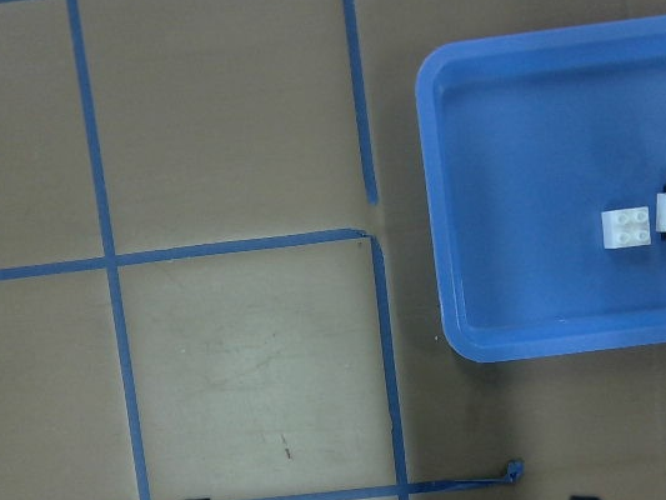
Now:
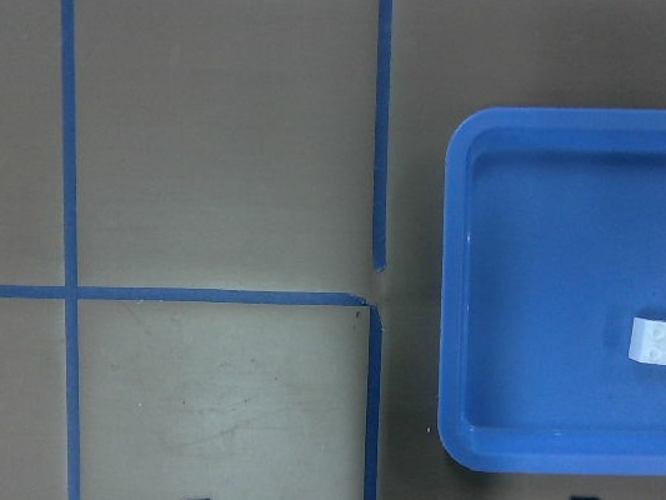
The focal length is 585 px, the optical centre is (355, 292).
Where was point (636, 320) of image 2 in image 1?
[604, 214]
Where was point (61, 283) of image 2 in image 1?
[101, 254]
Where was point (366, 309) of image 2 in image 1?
[367, 239]
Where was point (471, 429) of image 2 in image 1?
[474, 331]
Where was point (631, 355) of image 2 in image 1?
[605, 244]
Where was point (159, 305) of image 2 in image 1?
[187, 262]
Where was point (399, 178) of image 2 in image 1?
[378, 120]
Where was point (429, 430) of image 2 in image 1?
[437, 338]
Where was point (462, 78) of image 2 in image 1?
[420, 25]
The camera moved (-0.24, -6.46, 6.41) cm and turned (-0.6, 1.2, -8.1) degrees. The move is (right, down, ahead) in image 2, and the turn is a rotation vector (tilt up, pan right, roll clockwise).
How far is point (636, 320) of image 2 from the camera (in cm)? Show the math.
Same point in image 1: (604, 214)
Lens distortion: small
Corrected for the turn = (604, 214) rotated by (0.6, -1.2, 8.1) degrees = (599, 243)
Disparity in y = 243 - 320 = -77 px
Pixels from centre = 243 - 292 = -49 px
Depth = (focal length × move down - pixels from centre × move ahead) / disparity = (585 × (-6.46) - (-49) × 6.41) / (-77) = (-3779.1 - (-314.09)) / (-77) = -3465.01 / (-77) = 45.0 cm
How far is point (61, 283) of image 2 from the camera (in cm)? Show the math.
Same point in image 1: (101, 254)
Lens distortion: small
Corrected for the turn = (101, 254) rotated by (0.6, -1.2, 8.1) degrees = (95, 211)
Disparity in y = 211 - 283 = -72 px
Pixels from centre = 211 - 292 = -81 px
Depth = (focal length × move down - pixels from centre × move ahead) / disparity = (585 × (-6.46) - (-81) × 6.41) / (-72) = (-3779.1 - (-519.21)) / (-72) = -3259.89 / (-72) = 45.3 cm
